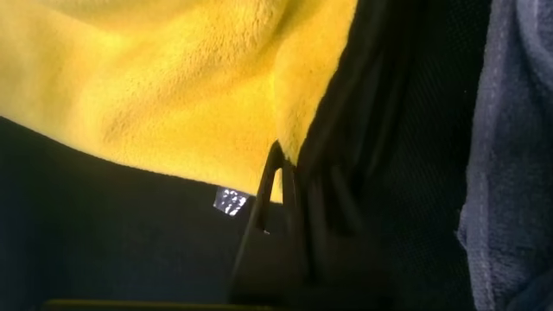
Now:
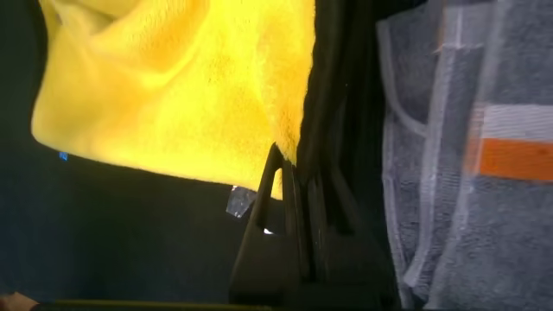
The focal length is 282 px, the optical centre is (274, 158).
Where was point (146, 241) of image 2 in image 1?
[105, 239]
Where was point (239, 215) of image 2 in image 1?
[232, 213]
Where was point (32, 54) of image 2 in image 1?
out of view
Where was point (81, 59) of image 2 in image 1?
out of view
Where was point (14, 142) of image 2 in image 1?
out of view
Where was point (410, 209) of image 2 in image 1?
[515, 224]
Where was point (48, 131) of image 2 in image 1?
out of view
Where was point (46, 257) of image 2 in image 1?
out of view
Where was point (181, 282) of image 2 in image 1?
[152, 294]
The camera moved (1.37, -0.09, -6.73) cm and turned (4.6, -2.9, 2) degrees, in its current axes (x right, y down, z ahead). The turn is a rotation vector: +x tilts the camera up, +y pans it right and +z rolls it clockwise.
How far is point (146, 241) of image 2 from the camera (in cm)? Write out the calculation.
In image 1: (105, 239)
Lens distortion: small
Without the rotation = (105, 239) rotated by (-4.6, 2.9, -2) degrees = (123, 267)
Disparity in y = 267 - 241 = 26 px
Pixels from centre = 267 - 158 = 109 px
Depth = (focal length * move down - pixels from centre * move ahead) / disparity = (282 * (-0.09) - 109 * (-6.73)) / 26 = (-25.38 - (-733.57)) / 26 = 708.19 / 26 = 27.2 cm
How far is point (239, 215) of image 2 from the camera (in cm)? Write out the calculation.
In image 1: (232, 213)
Lens distortion: small
Without the rotation = (232, 213) rotated by (-4.6, 2.9, -2) degrees = (248, 238)
Disparity in y = 238 - 215 = 23 px
Pixels from centre = 238 - 158 = 80 px
Depth = (focal length * move down - pixels from centre * move ahead) / disparity = (282 * (-0.09) - 80 * (-6.73)) / 23 = (-25.38 - (-538.4)) / 23 = 513.02 / 23 = 22.3 cm
